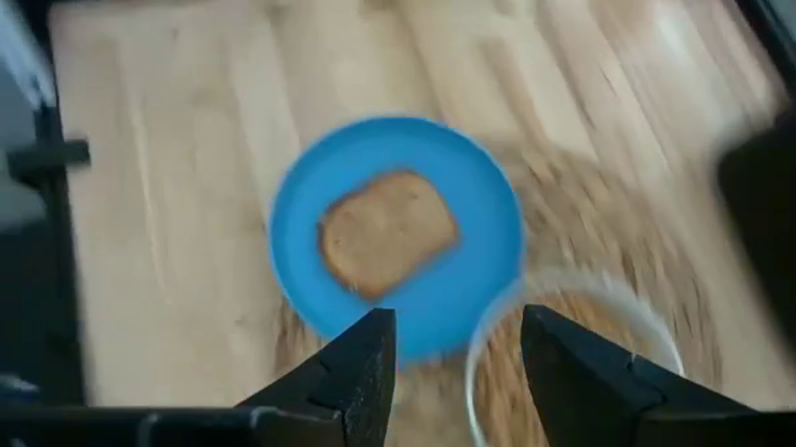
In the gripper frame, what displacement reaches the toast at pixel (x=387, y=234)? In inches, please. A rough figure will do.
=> left: 2 inches, then down: 2 inches, then forward: 9 inches
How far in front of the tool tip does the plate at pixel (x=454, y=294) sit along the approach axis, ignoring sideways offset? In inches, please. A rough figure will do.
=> 8 inches
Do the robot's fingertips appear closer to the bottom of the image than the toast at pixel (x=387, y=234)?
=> yes
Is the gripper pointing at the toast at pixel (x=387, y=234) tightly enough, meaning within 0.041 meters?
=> no
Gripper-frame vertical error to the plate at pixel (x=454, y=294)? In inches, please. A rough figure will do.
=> down: 4 inches
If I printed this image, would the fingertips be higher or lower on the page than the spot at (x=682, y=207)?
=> lower
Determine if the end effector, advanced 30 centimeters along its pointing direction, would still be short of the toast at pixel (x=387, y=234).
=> no
